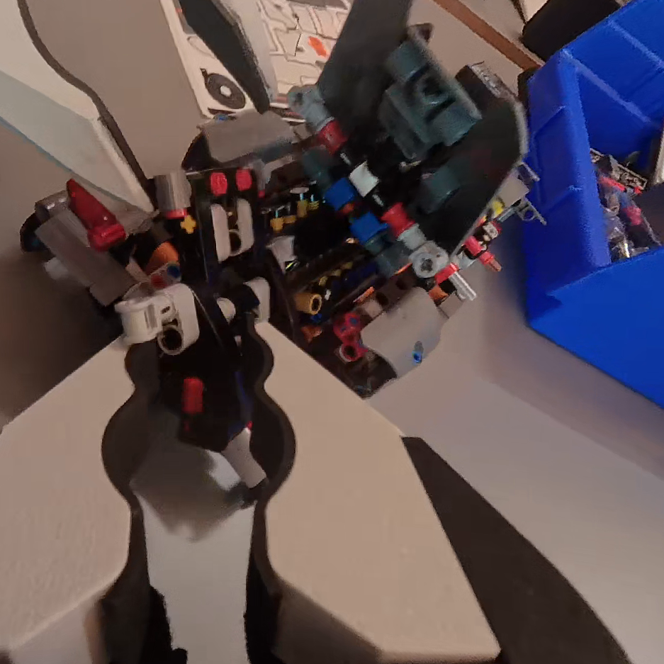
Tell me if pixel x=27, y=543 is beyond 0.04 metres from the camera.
yes
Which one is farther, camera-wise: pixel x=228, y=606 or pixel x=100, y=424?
pixel x=228, y=606
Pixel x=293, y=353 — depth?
0.117 metres
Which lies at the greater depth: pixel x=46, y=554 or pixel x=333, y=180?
pixel x=333, y=180
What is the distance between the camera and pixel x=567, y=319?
0.339 metres
